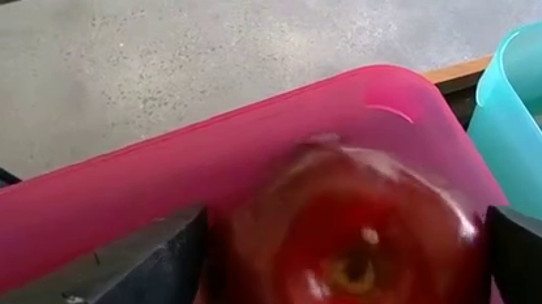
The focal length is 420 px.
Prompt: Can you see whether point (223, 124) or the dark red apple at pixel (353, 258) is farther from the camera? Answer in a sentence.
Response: Comparing how far point (223, 124) and the dark red apple at pixel (353, 258) are from the camera, the farther is point (223, 124).

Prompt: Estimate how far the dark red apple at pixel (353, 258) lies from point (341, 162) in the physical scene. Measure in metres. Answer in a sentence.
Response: The Euclidean distance from point (341, 162) to the dark red apple at pixel (353, 258) measures 0.021 m.

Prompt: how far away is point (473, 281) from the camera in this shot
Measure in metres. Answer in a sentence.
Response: Point (473, 281) lies at roughly 0.086 m from the camera.

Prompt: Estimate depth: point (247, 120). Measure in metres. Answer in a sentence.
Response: Point (247, 120) is at a depth of 0.128 m.

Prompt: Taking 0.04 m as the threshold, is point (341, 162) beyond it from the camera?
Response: Yes

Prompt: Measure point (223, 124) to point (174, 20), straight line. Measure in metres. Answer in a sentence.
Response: Measured in 3D, the distance from point (223, 124) to point (174, 20) is 1.278 m.

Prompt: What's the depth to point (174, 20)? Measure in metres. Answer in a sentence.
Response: The camera sees point (174, 20) at a depth of 1.311 m.

